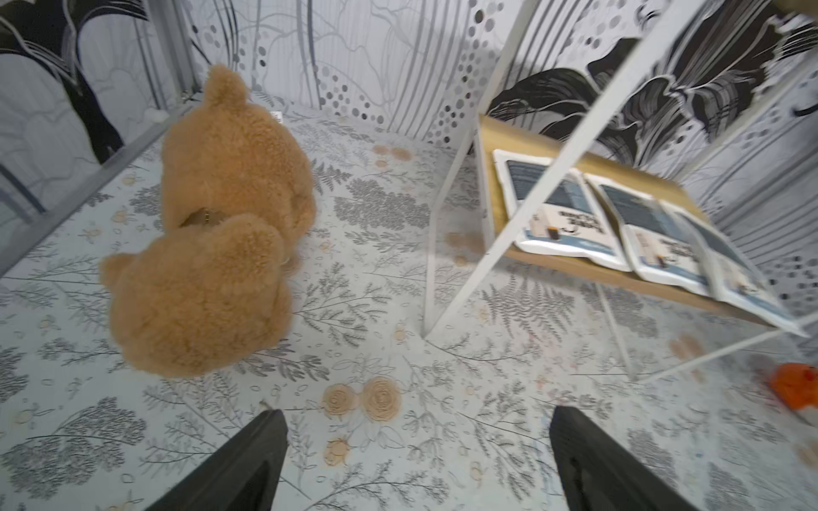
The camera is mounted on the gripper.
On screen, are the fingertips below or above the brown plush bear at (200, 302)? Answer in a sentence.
The fingertips appear below the brown plush bear at (200, 302) in the photo.
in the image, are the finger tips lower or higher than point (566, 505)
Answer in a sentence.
In the image, the finger tips appear higher than point (566, 505).
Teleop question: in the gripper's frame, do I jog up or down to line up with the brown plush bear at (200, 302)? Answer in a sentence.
Move down.
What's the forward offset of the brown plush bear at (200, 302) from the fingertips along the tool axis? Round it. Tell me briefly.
Around 4 inches to go.
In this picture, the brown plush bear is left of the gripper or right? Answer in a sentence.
The answer is left.
